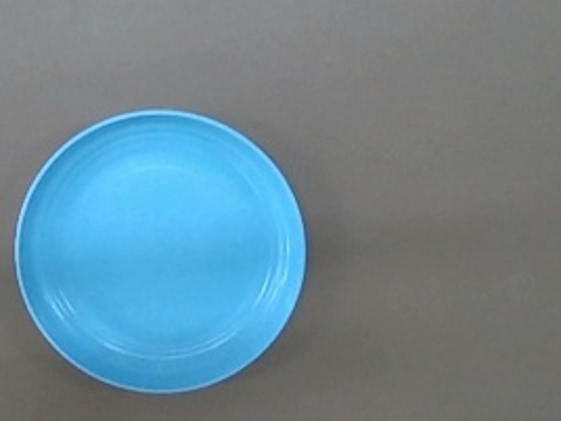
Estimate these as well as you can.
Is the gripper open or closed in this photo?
This cannot be determined, because no gripper is visible in the photo.
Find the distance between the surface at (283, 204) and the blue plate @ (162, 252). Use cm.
9.2
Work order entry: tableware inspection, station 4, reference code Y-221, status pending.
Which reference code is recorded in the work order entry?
The reference code recorded in the work order entry is Y-221.
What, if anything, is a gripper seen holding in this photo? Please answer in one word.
Nothing
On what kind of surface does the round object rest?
The blue plate rests on a plain grey surface.
